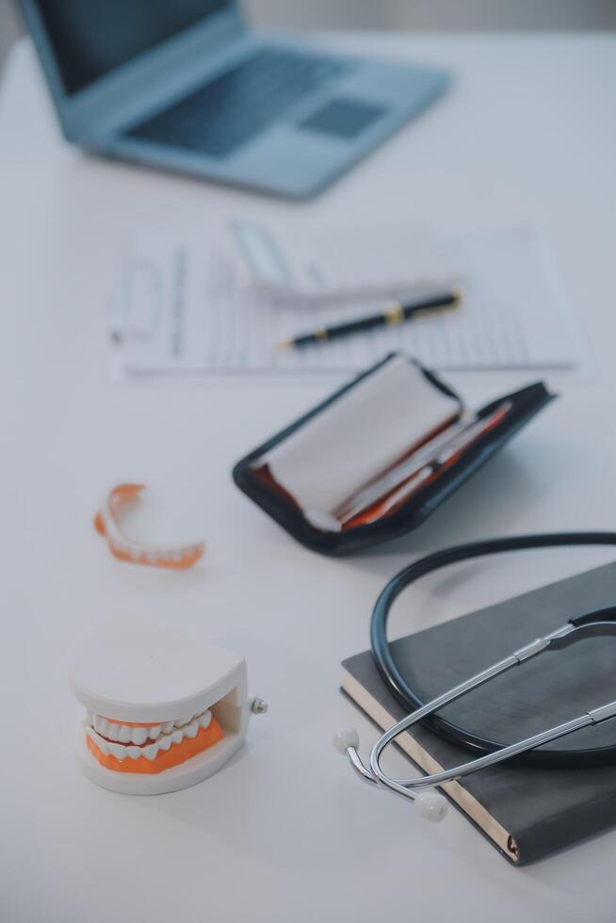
<question>Check whether the dental model of teeth near <151, 702> measures more than 7.4 in from side to side.</question>
<answer>Nope</answer>
<question>Pick the nearer of the black pen and the dental model of teeth near <151, 702>. Reply in plain English.</question>
<answer>From the camera's viewpoint, the closer of the black pen and the dental model of teeth near <151, 702> is the dental model of teeth.</answer>
<question>The orange gum of dental model near <163, 755> — depth? Reply in plain English.</question>
<answer>The scene depth at the orange gum of dental model near <163, 755> is 27.6 in.</answer>
